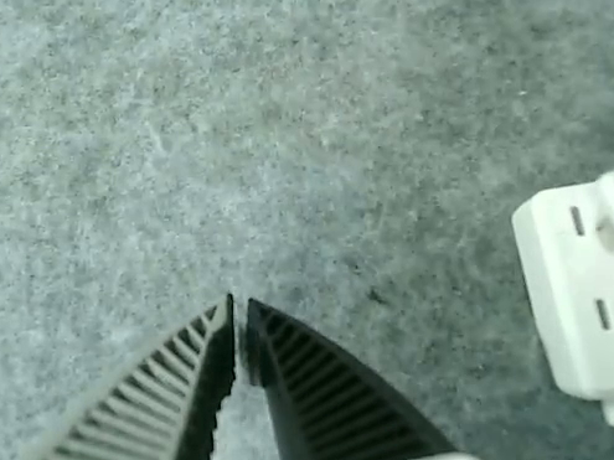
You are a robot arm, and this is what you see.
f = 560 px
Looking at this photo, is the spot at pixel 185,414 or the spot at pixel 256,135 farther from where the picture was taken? The spot at pixel 256,135, it's more distant.
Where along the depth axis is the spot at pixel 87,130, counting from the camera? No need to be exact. 17 cm, roughly.
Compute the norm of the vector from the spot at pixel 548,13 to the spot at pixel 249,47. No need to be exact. I'd say 9 cm.
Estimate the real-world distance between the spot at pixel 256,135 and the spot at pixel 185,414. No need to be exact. Close to 10 cm.
